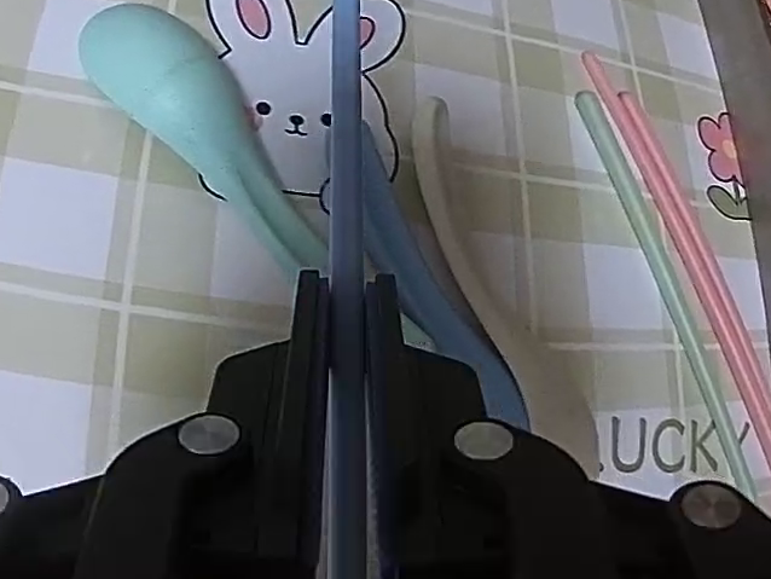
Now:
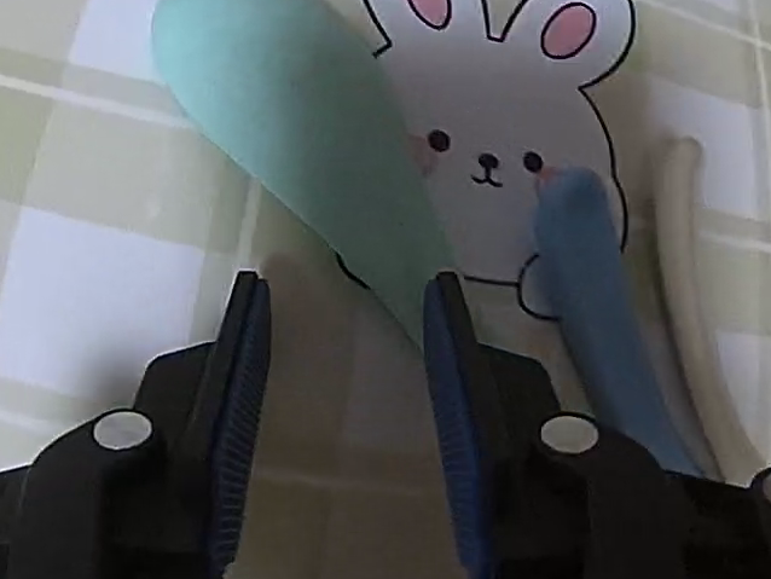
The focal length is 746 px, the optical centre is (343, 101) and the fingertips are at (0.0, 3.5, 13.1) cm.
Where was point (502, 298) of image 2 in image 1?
[310, 204]
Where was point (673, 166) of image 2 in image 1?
[424, 117]
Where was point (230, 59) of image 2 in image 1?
[128, 61]
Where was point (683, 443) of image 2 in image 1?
[455, 309]
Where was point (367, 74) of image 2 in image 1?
[214, 67]
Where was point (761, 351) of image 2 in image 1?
[515, 246]
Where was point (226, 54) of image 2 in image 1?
[126, 58]
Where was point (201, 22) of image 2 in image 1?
[112, 43]
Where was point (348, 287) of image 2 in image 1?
[208, 197]
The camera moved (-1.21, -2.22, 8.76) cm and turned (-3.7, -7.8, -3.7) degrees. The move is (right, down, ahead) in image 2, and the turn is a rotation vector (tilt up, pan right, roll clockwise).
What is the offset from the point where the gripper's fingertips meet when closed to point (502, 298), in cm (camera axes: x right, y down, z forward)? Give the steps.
In image 1: (310, 204)
Lens distortion: small
Corrected for the turn = (310, 204) rotated by (3.7, 7.8, 3.7) degrees = (407, 156)
Shift in y = 156 - 298 = -142 px
Pixels from centre = 156 - 101 = 55 px
Depth = (focal length × move down - pixels from centre × move ahead) / shift = (746 × (-2.22) - 55 × 8.76) / (-142) = (-1656.12 - 481.8) / (-142) = -2137.92 / (-142) = 15.1 cm
Right of the camera ≈ 3.4 cm
Down from the camera ≈ 4.2 cm
Offset = (right, down, depth) - fingertips = (3.4, 4.2, 15.1) - (0.0, 3.5, 13.1) = (3.4, 0.7, 2.0) cm
Between the fingers? no
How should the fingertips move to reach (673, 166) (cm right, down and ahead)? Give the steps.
In image 1: (424, 117)
Lens distortion: too large to triangulate
Estimated depth ≈ 16.6 cm
Right of the camera ≈ 7.9 cm
Down from the camera ≈ 1.5 cm
Offset = (right, down, depth) - fingertips = (7.9, 1.5, 16.6) - (0.0, 3.5, 13.1) = (7.9, -2.0, 3.5) cm
Between the fingers? no
